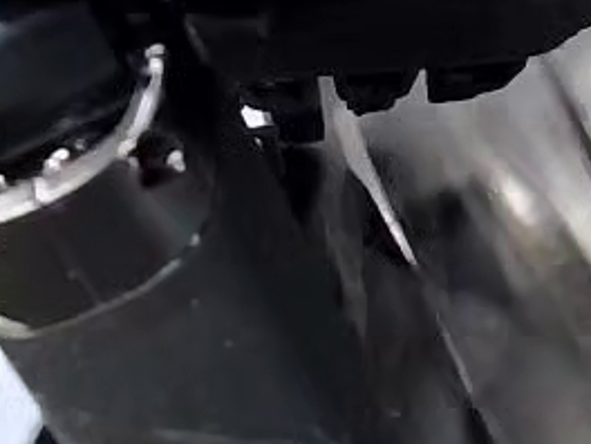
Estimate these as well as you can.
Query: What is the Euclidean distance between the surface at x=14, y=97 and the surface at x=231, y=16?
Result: ~2.0 cm
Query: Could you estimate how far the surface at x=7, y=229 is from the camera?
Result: ~5.8 cm
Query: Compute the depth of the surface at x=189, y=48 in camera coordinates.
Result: ~6.2 cm
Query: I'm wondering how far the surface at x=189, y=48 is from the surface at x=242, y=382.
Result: ~3.3 cm
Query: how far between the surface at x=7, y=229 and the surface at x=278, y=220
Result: ~2.7 cm
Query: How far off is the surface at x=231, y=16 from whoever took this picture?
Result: ~6.1 cm
